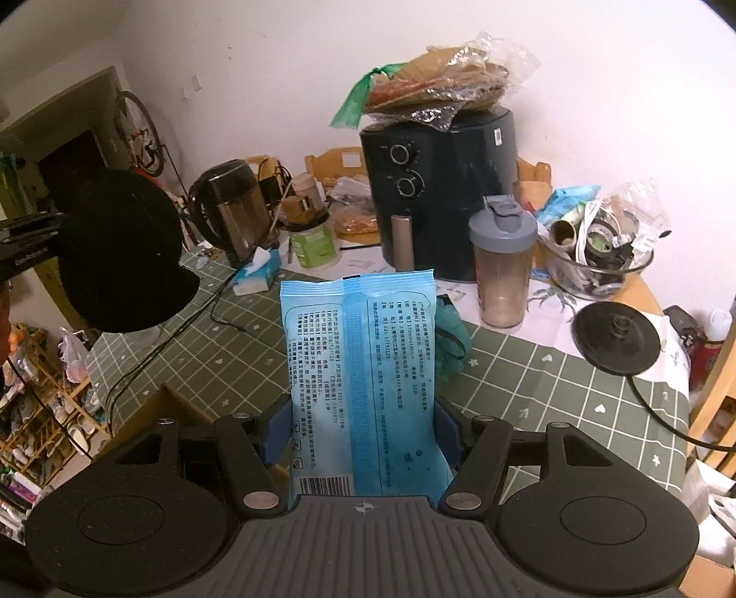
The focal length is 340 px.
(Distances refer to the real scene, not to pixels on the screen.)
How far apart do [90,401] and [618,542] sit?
6.384ft

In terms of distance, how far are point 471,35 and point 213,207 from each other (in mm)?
694

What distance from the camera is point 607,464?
0.066 m

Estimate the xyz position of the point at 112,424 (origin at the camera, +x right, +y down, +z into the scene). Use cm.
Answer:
(-46.5, 19.7, 49.3)

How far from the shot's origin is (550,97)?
0.516m

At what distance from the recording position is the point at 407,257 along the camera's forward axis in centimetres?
51.5

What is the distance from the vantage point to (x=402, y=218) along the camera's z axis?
1.593 ft

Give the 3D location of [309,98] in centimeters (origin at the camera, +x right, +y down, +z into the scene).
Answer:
(-17.4, -69.9, 92.7)

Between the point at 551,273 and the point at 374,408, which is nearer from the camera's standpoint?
the point at 374,408

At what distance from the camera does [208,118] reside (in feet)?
4.413

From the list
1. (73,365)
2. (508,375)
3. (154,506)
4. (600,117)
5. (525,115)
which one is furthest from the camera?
(73,365)

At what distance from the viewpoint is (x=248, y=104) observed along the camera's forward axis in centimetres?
111.3

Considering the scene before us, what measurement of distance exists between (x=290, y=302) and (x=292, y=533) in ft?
0.356

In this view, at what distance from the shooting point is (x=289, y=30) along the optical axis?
0.775 m

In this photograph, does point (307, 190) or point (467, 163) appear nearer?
point (467, 163)

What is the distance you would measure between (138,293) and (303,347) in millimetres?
135

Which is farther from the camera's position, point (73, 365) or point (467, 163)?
point (73, 365)

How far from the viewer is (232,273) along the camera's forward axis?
2.423 feet

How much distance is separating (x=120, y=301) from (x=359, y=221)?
0.659 metres

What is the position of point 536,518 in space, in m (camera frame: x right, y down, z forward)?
(0.032, 0.037, 0.051)

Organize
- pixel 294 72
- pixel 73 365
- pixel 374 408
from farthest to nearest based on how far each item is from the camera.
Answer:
pixel 73 365, pixel 294 72, pixel 374 408

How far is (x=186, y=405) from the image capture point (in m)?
0.284

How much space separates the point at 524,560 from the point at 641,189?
619 mm
